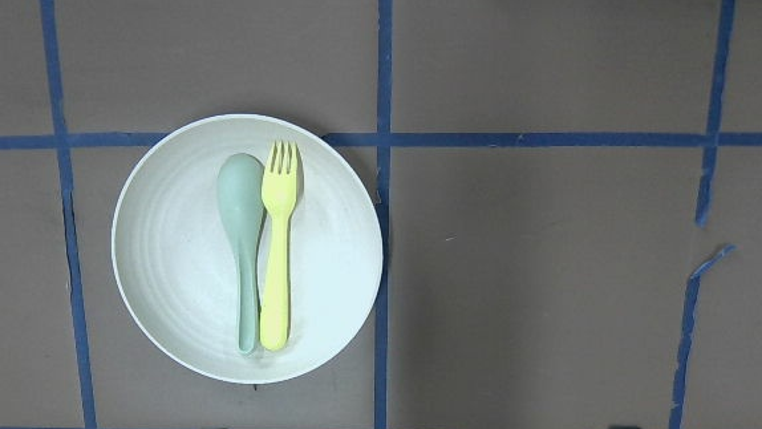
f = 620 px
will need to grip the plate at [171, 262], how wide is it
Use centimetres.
19.6

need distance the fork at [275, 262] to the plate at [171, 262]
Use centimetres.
8.2

